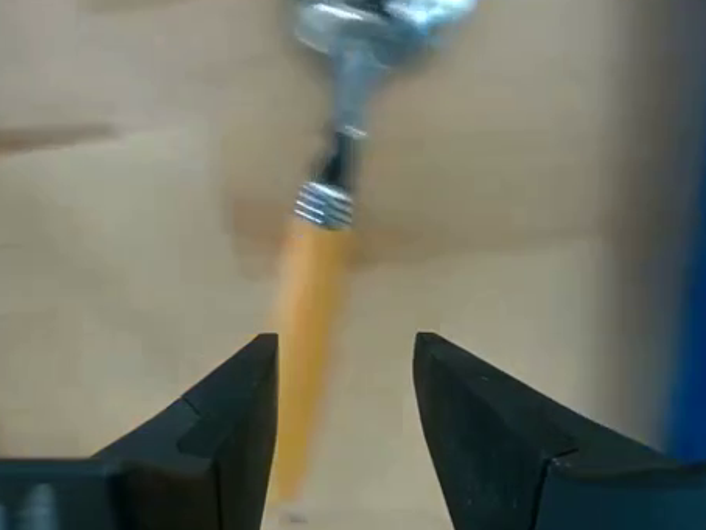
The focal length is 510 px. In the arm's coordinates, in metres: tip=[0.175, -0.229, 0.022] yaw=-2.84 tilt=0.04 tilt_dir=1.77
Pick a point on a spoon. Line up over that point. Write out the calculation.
Spoon: at (318, 282)
Going straight down, the gripper lands at: (344, 290)
Gap right in the picture: about -0.007 m
Gap up in the picture: about 0.004 m
Picture right, in the arm's axes = (cos(yaw), sin(yaw)) = (cos(-2.84), sin(-2.84)) = (-0.955, -0.297)
Picture up, in the arm's axes = (-sin(yaw), cos(yaw)) = (0.297, -0.955)
Move = gap right * picture right + gap up * picture up = -0.007 * (-0.955, -0.297) + 0.004 * (0.297, -0.955) = (0.008, -0.002) m
Goal = tip + move = (0.175, -0.229) + (0.008, -0.002) = (0.183, -0.231) m
Length of the move = sqrt(0.008^2 + (-0.002)^2) = 0.008 m
Already lined up (within 0.02 m)? 0.008 < 0.02, so yes
